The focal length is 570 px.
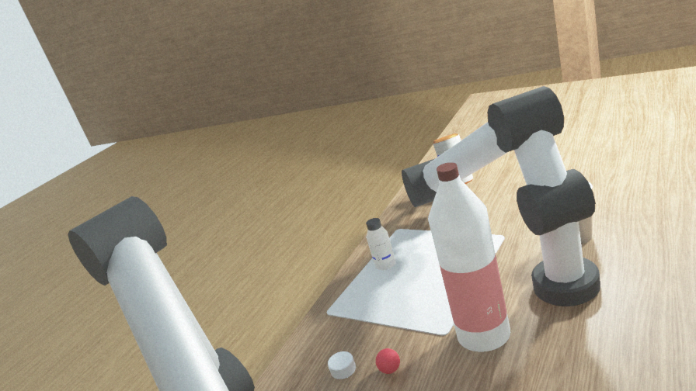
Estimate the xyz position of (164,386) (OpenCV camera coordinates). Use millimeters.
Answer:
(-192, 200, 594)

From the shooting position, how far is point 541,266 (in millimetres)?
1007

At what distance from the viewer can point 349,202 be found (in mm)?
2990

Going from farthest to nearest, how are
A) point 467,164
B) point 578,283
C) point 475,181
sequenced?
1. point 475,181
2. point 467,164
3. point 578,283

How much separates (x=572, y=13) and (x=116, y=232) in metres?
1.908

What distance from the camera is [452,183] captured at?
2.674 ft

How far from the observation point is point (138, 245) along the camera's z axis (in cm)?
69.2

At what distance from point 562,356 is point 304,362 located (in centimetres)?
42.9

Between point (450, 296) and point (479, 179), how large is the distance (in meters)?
0.620

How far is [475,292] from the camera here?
0.860 metres

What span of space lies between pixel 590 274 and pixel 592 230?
0.195 meters

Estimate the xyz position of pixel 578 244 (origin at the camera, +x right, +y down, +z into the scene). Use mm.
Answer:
(376, 81, 928)

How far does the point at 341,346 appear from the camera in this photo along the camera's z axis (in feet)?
3.339

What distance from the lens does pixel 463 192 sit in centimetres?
81.9

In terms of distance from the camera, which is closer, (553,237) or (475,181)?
(553,237)

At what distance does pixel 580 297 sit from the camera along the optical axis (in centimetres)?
93.5

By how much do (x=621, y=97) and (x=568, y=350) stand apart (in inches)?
42.33

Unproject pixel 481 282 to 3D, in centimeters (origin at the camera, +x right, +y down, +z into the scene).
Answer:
(20.0, 13.0, 85.4)

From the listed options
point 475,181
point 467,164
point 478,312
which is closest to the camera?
point 478,312

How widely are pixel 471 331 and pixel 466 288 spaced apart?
3.39 inches

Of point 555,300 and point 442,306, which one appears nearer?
point 555,300

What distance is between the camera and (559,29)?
212.2 cm
